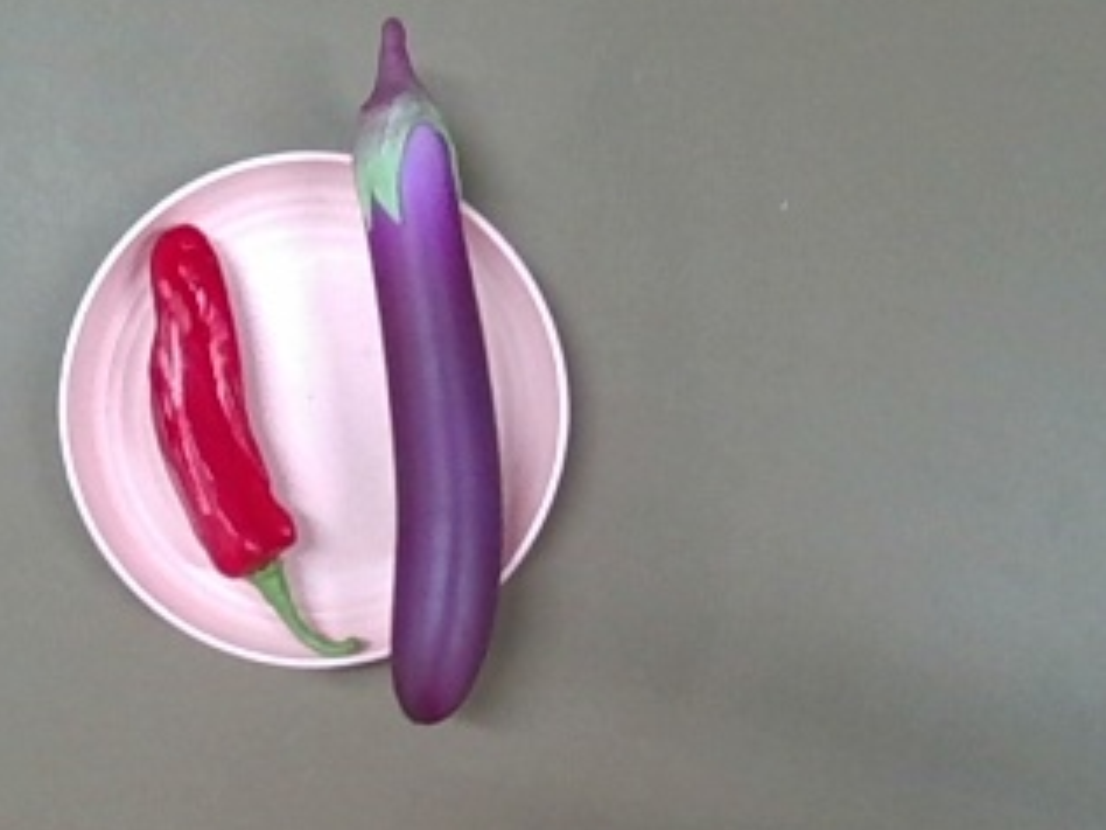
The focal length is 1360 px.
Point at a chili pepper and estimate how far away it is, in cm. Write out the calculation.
Location: (197, 397)
Endpoints: (151, 250), (292, 631)
Apparent span = √((292 − 151)² + (631 − 250)²) = 406 px
Physical span ≈ 15.6 cm
Depth = focal length × physical span ÷ apparent span = 1360 × 15.6 ÷ 406 = 52.3 cm
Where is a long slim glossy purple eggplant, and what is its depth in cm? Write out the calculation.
Location: (407, 162)
Endpoints: (407, 49), (456, 709)
Apparent span = √((456 − 407)² + (709 − 49)²) = 662 px
Physical span ≈ 24.4 cm
Depth = focal length × physical span ÷ apparent span = 1360 × 24.4 ÷ 662 = 50.1 cm
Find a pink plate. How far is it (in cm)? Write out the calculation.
Location: (285, 225)
Endpoints: (198, 180), (248, 657)
Apparent span = √((248 − 198)² + (657 − 180)²) = 480 px
Physical span ≈ 18.7 cm
Depth = focal length × physical span ÷ apparent span = 1360 × 18.7 ÷ 480 = 53.0 cm
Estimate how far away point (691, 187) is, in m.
0.535
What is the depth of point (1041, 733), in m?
0.553
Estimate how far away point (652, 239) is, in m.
0.538
